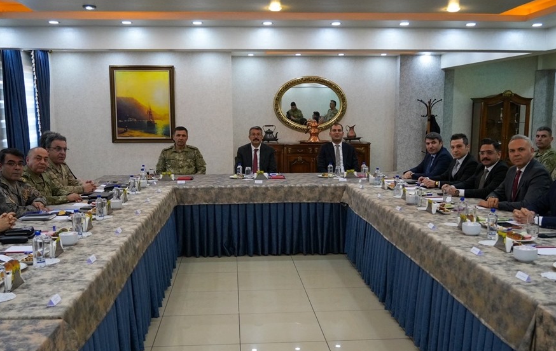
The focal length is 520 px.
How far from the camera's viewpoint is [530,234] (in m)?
2.90

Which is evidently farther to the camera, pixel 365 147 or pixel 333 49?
pixel 365 147

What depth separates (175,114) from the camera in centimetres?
824

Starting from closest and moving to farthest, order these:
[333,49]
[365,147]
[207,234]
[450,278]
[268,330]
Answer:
[450,278], [268,330], [207,234], [333,49], [365,147]

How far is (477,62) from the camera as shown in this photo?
8.44 meters

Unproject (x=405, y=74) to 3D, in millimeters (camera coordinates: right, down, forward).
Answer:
(2222, -1754, 8965)

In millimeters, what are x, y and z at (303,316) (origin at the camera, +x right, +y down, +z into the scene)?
(189, 1028, 3753)

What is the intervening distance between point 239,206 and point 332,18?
9.31 ft

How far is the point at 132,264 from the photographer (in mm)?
3048

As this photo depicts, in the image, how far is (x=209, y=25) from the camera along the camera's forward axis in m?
6.92

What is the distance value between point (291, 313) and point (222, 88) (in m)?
5.06

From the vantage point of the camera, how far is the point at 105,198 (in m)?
4.23

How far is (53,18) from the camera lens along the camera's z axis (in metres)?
6.44

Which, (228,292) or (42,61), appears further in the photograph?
(42,61)

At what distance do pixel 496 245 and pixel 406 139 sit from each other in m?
6.53

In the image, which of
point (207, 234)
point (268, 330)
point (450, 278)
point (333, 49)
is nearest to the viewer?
point (450, 278)

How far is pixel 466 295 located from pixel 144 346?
78.0 inches

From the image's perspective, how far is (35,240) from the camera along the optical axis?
2474 mm

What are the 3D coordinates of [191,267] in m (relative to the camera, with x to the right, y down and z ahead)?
(-0.83, 0.89, 5.02)

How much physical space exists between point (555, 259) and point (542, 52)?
568 cm

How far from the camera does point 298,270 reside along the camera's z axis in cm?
487

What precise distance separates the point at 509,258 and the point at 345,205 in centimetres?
288

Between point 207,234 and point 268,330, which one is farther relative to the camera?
point 207,234
